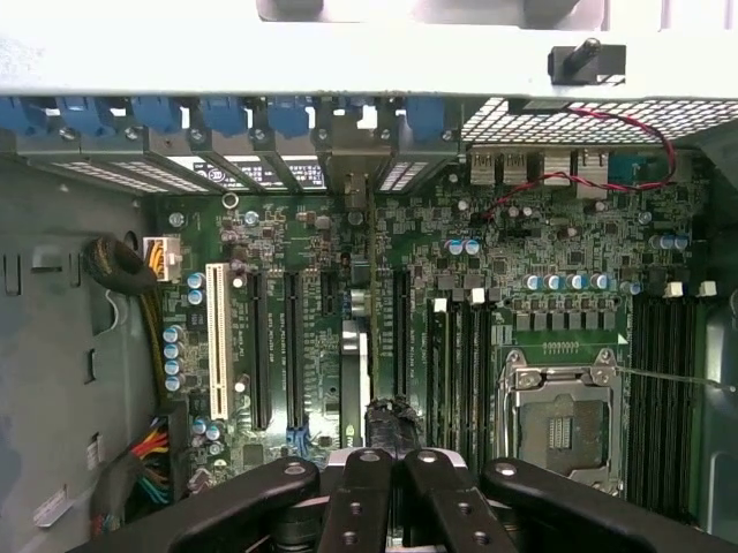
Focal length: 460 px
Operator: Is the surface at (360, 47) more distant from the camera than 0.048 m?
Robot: Yes.
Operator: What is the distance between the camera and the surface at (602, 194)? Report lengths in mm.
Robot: Around 234 mm.
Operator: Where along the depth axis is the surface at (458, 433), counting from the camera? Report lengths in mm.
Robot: Around 266 mm.
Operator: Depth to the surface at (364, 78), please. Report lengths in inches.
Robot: Around 4.2 in.
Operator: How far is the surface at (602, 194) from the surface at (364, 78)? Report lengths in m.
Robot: Around 0.176 m.
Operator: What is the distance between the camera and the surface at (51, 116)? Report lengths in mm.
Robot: Around 140 mm.
